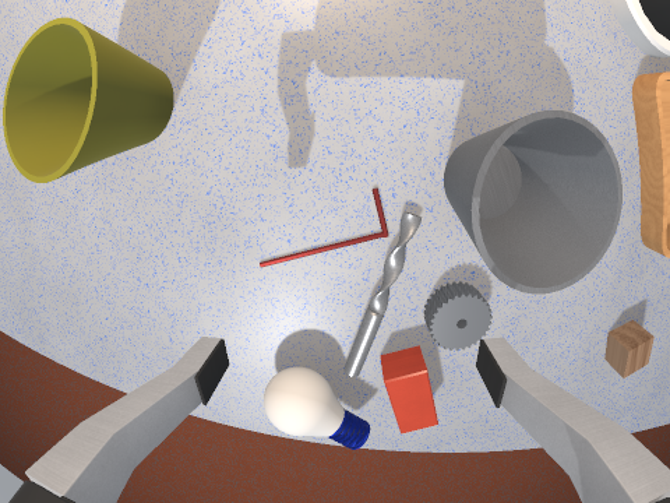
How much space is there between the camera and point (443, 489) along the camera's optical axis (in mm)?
1659

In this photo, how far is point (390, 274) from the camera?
0.20 meters

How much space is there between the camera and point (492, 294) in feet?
0.69

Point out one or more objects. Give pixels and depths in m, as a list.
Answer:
- bulb [311,408]: 0.195 m
- cup [538,199]: 0.166 m
- hex key [341,243]: 0.201 m
- gear [454,309]: 0.194 m
- block [409,389]: 0.203 m

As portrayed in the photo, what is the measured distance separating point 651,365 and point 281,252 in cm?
39.9

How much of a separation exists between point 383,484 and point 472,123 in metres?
2.05

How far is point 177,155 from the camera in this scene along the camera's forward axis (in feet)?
0.62

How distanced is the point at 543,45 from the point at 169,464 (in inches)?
96.66

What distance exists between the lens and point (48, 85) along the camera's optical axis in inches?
4.70

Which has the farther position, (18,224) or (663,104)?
(18,224)

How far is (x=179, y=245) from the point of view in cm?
20.9

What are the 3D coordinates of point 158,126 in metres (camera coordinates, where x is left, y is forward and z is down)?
(0.106, 0.172, -0.073)

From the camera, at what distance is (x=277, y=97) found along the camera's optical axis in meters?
0.18

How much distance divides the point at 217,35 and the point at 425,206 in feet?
0.54

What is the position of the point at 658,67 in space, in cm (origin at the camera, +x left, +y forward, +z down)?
(-24.8, 14.4, -14.7)

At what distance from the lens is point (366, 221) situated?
0.20 meters

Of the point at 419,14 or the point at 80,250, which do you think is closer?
the point at 419,14

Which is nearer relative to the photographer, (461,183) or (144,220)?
(461,183)
